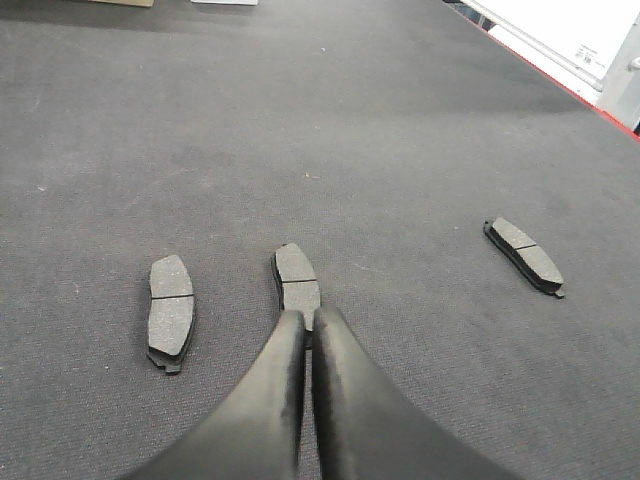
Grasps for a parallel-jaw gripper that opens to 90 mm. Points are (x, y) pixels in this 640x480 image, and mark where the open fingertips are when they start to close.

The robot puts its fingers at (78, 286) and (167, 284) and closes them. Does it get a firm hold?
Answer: No

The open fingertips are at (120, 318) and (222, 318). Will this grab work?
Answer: Yes

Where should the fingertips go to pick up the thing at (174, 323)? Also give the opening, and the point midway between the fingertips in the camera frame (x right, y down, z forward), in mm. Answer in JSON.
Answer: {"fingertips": [[135, 310], [207, 306]], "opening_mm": 56, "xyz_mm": [-110, 73, 403]}

